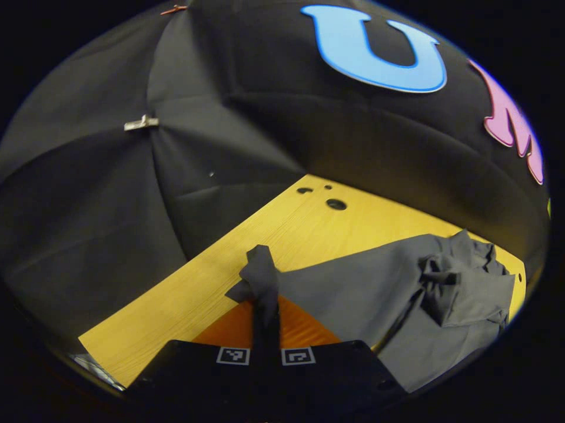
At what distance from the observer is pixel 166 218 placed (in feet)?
1.699

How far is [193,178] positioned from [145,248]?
1.018 ft

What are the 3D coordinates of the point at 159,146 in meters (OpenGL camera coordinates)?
(-0.362, 0.226, -0.443)

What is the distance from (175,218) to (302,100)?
541 millimetres

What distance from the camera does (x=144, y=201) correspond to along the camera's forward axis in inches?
17.94

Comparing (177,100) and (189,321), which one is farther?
(177,100)

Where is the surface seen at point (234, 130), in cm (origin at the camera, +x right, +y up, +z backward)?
(-14.0, 28.3, -51.0)

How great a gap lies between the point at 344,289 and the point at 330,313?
4.6 centimetres

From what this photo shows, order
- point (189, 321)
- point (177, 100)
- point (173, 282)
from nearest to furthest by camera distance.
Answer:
point (189, 321), point (173, 282), point (177, 100)

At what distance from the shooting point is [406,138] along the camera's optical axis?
1.084 feet

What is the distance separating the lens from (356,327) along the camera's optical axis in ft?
0.587

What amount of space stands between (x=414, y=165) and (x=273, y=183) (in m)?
0.423

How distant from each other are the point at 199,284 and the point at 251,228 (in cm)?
16.2

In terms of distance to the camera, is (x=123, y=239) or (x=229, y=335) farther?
(x=123, y=239)

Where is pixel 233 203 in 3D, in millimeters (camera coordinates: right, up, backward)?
(-166, 31, -623)

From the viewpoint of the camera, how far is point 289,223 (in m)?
0.386

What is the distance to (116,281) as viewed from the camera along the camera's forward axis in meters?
0.408

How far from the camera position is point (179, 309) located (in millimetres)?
191

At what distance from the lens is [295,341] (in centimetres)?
8.2

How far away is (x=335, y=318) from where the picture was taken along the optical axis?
0.638ft

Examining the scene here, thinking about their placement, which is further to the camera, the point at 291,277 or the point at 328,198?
the point at 328,198

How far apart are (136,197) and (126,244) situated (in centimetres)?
17.6

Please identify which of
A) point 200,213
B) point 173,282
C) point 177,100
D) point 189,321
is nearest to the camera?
point 189,321
